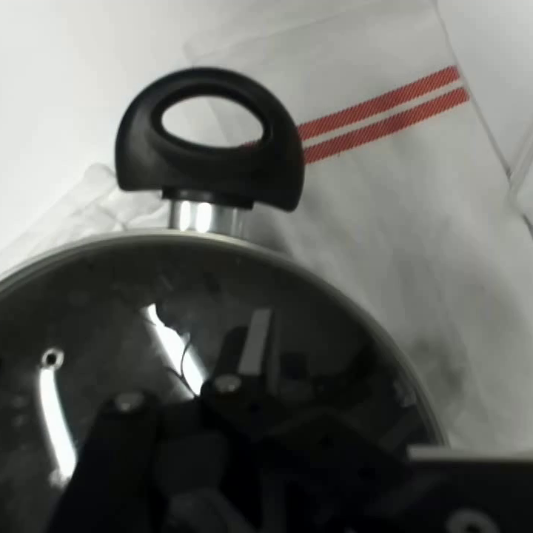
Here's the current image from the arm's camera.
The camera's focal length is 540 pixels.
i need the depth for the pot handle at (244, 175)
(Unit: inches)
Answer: About 9 inches from the camera.
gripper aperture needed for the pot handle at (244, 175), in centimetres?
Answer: Close to 8 centimetres.
